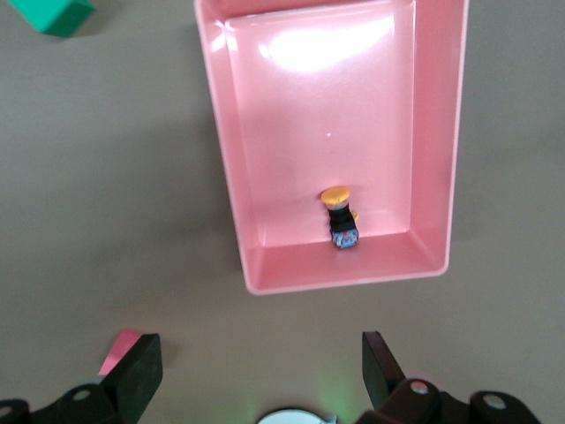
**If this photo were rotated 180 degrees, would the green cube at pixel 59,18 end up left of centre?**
No.

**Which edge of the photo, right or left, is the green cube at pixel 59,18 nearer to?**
Left.

